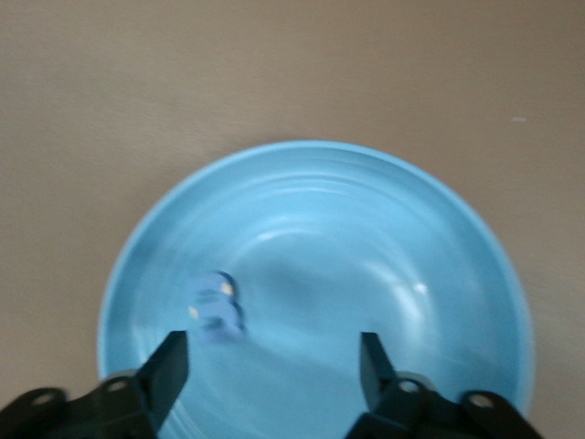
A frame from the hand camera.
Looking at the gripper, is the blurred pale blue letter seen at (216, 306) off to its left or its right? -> left
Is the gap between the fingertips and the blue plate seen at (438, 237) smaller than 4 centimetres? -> No
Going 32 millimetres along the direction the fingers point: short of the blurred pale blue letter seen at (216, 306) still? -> No
